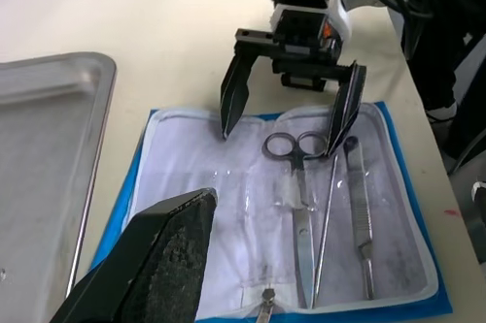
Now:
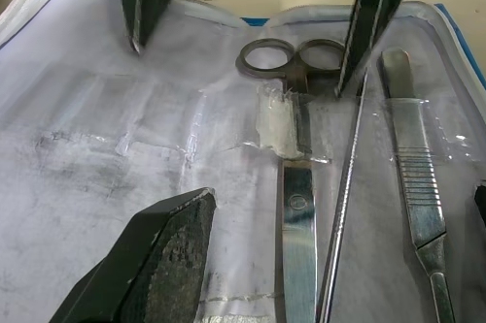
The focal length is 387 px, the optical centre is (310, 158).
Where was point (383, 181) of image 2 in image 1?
[345, 218]
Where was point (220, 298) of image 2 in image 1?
[272, 276]
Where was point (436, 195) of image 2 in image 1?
[369, 224]
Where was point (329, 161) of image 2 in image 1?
[317, 209]
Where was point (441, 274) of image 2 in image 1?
[369, 259]
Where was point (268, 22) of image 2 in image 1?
[278, 119]
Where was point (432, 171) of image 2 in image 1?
[368, 211]
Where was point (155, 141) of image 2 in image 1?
[229, 203]
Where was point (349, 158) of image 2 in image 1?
[327, 207]
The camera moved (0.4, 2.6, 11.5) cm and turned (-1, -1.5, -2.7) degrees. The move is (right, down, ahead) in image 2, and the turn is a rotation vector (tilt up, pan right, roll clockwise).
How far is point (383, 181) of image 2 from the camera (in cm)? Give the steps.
Match in image 1: (345, 218)
Lens distortion: small
Corrected for the turn = (345, 218) rotated by (1, 1.5, 2.7) degrees = (352, 213)
Shift in y = 213 - 181 = 32 px
Pixels from centre = 213 - 158 = 55 px
Depth = (focal length * move down - pixels from centre * move ahead) / shift = (387 * 2.6 - 55 * 11.5) / 32 = (1006.2 - 632.5) / 32 = 373.7 / 32 = 11.7 cm
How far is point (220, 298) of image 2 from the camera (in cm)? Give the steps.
Match in image 1: (272, 276)
Lens distortion: small
Corrected for the turn = (272, 276) rotated by (1, 1.5, 2.7) degrees = (277, 267)
Shift in x = 277 - 220 = 57 px
Pixels from centre = 277 - 310 = -33 px
Depth = (focal length * move right - pixels from centre * move ahead) / shift = (387 * 0.4 - (-33) * 11.5) / 57 = (154.8 - (-379.5)) / 57 = 534.3 / 57 = 9.4 cm
